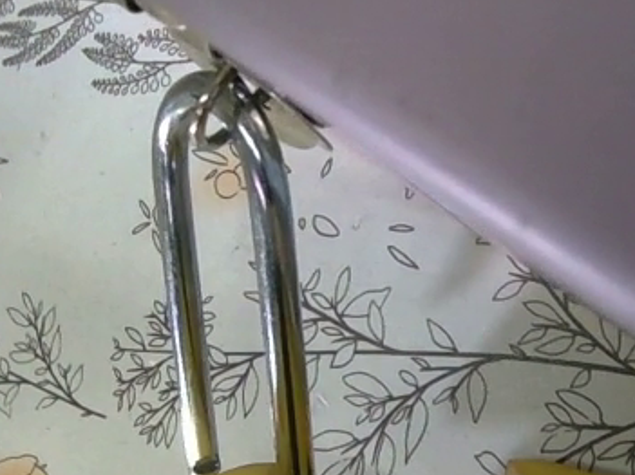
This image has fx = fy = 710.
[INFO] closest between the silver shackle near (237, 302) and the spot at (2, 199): silver shackle near (237, 302)
